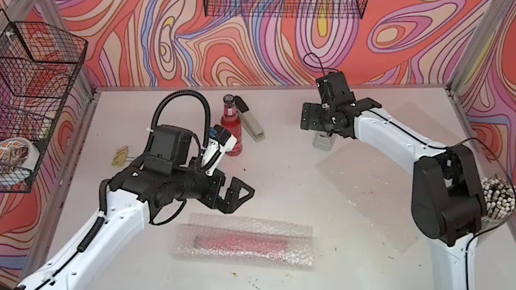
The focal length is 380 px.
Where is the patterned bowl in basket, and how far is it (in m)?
(13, 159), 0.732 m
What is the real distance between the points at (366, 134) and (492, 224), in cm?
36.6
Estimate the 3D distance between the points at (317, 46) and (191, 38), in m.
0.379
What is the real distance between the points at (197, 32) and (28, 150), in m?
0.568
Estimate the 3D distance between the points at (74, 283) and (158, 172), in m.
0.222
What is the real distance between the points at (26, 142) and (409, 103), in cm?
103.2
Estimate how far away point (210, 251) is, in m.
0.835
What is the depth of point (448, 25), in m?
1.104
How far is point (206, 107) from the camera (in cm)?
67.0
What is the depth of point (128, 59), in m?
1.182
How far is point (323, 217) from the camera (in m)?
0.943
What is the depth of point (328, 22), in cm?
109.2
